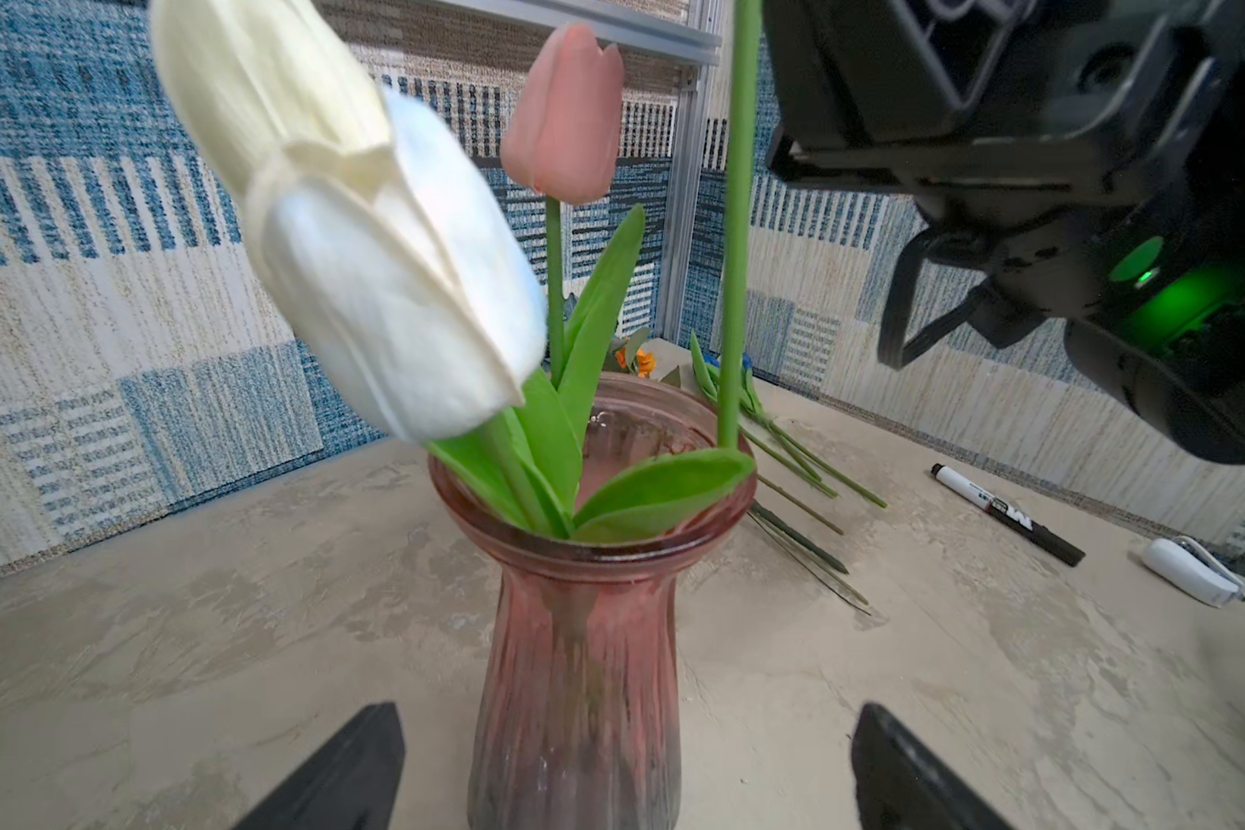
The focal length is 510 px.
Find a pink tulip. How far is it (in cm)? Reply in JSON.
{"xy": [564, 117], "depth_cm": 14.7}
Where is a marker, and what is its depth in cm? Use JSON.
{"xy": [1006, 513], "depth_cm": 50.3}
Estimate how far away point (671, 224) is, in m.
0.82
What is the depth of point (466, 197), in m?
0.07
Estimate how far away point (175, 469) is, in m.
0.43
